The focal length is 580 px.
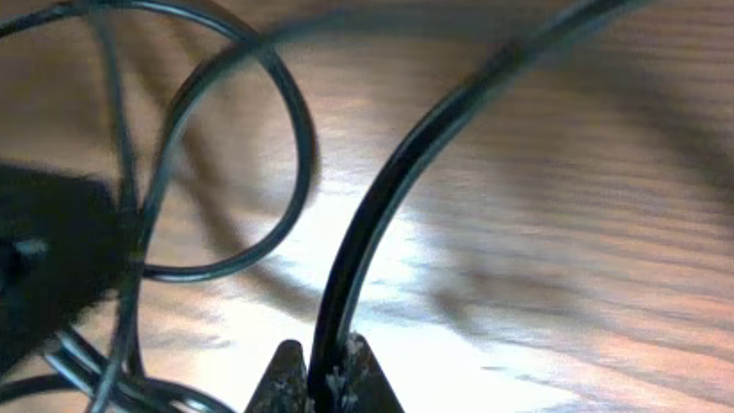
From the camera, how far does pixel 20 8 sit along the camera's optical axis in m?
0.195

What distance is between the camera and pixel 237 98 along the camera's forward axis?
0.617ft

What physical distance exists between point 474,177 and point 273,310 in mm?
80

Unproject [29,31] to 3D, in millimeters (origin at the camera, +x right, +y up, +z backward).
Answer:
(-122, 64, -195)

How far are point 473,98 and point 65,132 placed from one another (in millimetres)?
142

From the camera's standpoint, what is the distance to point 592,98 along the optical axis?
17.4cm

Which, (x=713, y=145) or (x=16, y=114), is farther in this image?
(x=16, y=114)

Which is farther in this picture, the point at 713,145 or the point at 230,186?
the point at 230,186

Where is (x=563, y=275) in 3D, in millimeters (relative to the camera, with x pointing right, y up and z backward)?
(59, -20, -181)

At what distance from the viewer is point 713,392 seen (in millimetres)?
179

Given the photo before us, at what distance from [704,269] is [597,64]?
0.217 feet

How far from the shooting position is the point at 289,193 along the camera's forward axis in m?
0.189

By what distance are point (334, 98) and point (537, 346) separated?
0.099 metres

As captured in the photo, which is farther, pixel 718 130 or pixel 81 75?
pixel 81 75

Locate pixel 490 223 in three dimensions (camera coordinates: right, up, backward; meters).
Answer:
(0.037, -0.005, -0.182)

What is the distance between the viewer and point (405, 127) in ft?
0.597

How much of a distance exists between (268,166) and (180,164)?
0.031 meters

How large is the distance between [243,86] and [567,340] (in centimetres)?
13.0

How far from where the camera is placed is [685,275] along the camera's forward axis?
176mm

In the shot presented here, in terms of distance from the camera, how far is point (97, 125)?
0.196m

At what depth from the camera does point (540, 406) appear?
0.613ft
